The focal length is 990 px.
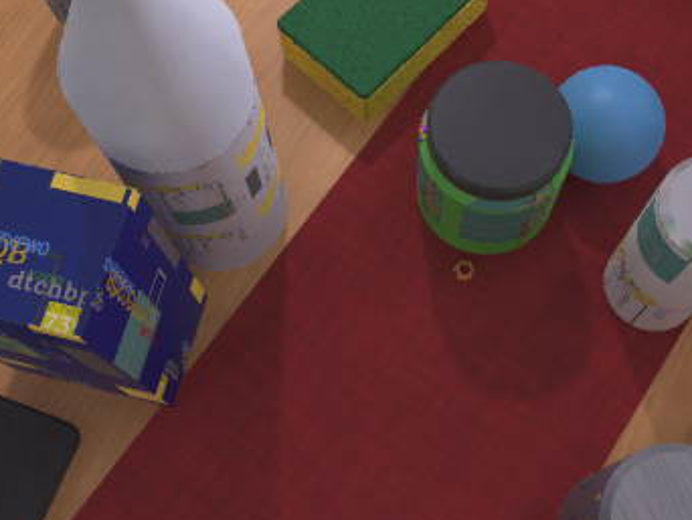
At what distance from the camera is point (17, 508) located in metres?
0.531

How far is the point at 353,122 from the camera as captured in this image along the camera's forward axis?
23.52 inches

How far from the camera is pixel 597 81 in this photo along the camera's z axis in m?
0.528

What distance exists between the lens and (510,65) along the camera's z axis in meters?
0.495

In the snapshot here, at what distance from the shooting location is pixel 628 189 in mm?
576

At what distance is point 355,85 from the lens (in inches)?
22.06

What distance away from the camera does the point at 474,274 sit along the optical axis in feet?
1.856

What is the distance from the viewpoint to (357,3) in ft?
1.890
